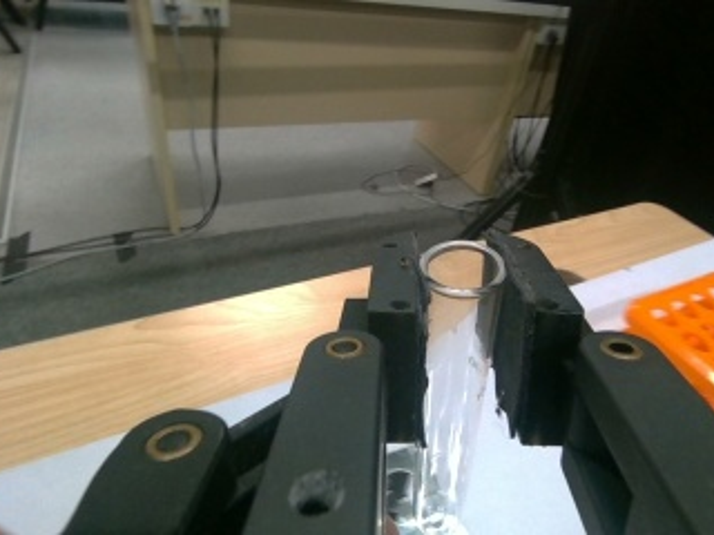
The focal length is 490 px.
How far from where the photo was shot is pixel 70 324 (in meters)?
1.219

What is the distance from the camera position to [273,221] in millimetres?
1639

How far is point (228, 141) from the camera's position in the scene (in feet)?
6.893

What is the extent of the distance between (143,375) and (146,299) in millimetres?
1075

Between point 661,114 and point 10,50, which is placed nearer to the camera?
point 661,114

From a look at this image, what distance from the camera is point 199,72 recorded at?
1.279 m

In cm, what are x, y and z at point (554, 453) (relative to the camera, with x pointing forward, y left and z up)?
(26.3, -11.1, -10.5)

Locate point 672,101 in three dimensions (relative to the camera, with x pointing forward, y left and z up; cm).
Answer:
(111.4, -77.5, 40.9)

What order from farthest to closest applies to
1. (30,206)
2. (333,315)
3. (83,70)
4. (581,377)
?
1. (83,70)
2. (30,206)
3. (333,315)
4. (581,377)

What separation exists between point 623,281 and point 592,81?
1.060 meters

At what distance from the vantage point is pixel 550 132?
1.362 meters

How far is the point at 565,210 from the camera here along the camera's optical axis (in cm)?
140.1

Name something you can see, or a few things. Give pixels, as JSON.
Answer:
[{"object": "clear glass tube", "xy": [460, 335]}]

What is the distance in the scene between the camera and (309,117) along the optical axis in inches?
58.20

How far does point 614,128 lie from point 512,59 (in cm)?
49.4

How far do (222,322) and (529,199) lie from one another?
1.312 meters

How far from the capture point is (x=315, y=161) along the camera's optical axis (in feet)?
6.667

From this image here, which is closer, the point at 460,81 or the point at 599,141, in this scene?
the point at 599,141
